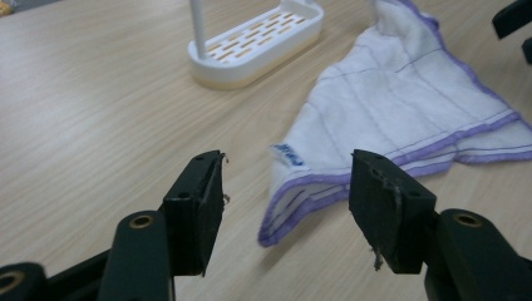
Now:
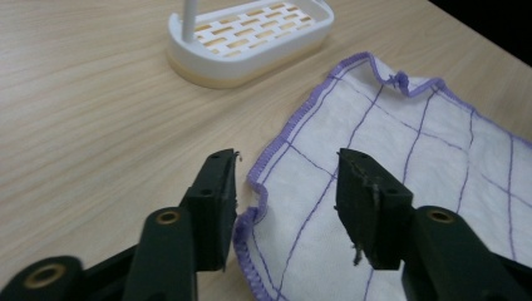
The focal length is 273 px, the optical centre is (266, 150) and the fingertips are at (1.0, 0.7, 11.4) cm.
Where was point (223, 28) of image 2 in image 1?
[231, 43]
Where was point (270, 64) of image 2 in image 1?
[272, 63]
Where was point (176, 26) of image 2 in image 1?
[193, 50]
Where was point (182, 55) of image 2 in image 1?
[200, 70]
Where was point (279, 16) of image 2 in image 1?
[277, 24]
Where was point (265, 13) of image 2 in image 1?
[265, 24]
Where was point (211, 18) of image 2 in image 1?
[221, 38]
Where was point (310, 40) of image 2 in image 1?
[305, 36]
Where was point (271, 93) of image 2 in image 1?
[276, 85]
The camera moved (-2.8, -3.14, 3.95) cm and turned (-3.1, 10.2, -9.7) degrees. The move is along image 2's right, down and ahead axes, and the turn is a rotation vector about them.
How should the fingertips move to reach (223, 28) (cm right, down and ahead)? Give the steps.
Match in image 1: (231, 43)
Lens distortion: small
Without the rotation = (231, 43) rotated by (3.1, -10.2, 9.7) degrees = (200, 13)
Shift in x = 200 - 223 = -23 px
Pixels from centre = 200 - 266 = -66 px
Depth = (focal length * move right - pixels from centre * move ahead) / shift = (273 * (-2.8) - (-66) * 3.95) / (-23) = (-764.4 - (-260.7)) / (-23) = -503.7 / (-23) = 21.9 cm
Right of the camera = (x - centre x) * depth / focal length = (223 - 266) * 21.9 / 273 = -3.4 cm
Down from the camera = (y - centre y) * depth / focal length = (28 - 150) * 21.9 / 273 = -9.8 cm
From the fingertips = (right, down, depth) - fingertips = (-3.4, -9.8, 21.9) - (1.0, 0.7, 11.4) = (-4.4, -10.5, 10.5) cm
Between the fingers? no
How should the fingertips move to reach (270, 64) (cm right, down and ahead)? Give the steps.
Match in image 1: (272, 63)
Lens distortion: small
Without the rotation = (272, 63) rotated by (3.1, -10.2, 9.7) degrees = (239, 44)
Shift in x = 239 - 270 = -31 px
Pixels from centre = 239 - 266 = -27 px
Depth = (focal length * move right - pixels from centre * move ahead) / shift = (273 * (-2.8) - (-27) * 3.95) / (-31) = (-764.4 - (-106.65)) / (-31) = -657.75 / (-31) = 21.2 cm
Right of the camera = (x - centre x) * depth / focal length = (270 - 266) * 21.2 / 273 = 0.3 cm
Down from the camera = (y - centre y) * depth / focal length = (64 - 150) * 21.2 / 273 = -6.7 cm
From the fingertips = (right, down, depth) - fingertips = (0.3, -6.7, 21.2) - (1.0, 0.7, 11.4) = (-0.7, -7.4, 9.8) cm
Between the fingers? no
